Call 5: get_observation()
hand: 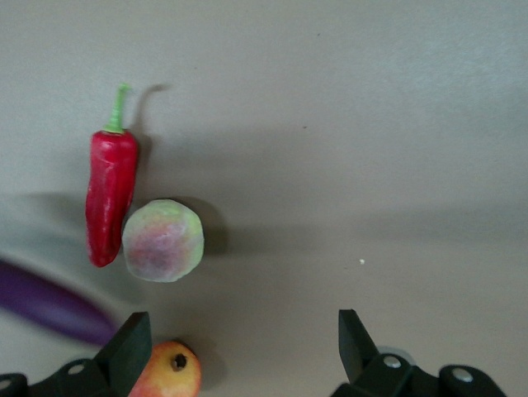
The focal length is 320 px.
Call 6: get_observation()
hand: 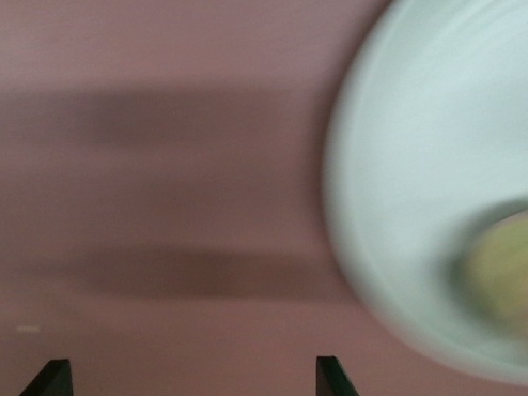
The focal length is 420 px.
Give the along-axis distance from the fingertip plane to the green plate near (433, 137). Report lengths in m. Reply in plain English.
0.049 meters ahead.
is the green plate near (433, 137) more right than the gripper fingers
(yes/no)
yes
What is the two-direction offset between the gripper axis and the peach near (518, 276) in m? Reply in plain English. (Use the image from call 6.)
Slide 0.151 meters right and 0.027 meters up.
